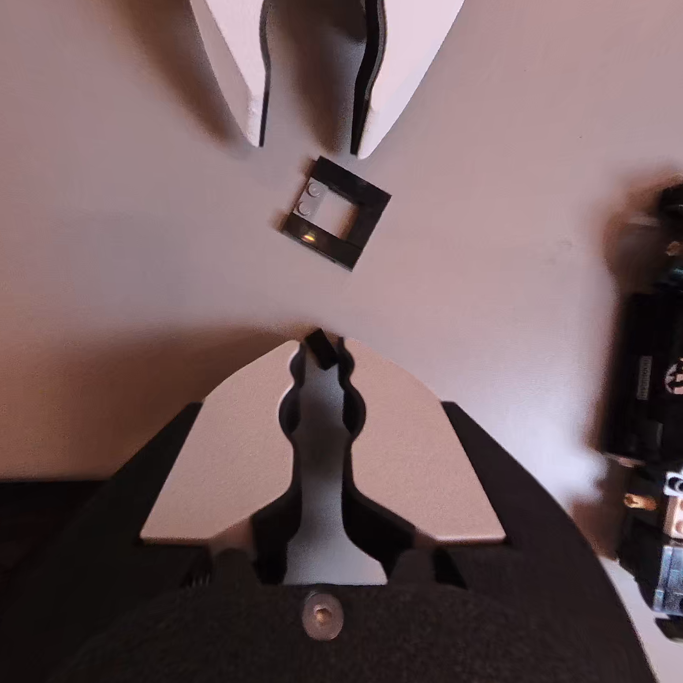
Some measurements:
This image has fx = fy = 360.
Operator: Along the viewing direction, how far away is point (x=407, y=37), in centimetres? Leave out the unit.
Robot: 10.9
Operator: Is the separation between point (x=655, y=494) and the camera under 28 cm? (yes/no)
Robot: yes
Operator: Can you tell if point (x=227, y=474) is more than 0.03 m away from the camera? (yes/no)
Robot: yes
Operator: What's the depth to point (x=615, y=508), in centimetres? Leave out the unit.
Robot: 15.0
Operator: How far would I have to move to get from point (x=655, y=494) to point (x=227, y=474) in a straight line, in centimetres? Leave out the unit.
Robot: 15.9
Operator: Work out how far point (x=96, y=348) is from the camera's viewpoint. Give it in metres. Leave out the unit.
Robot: 0.144
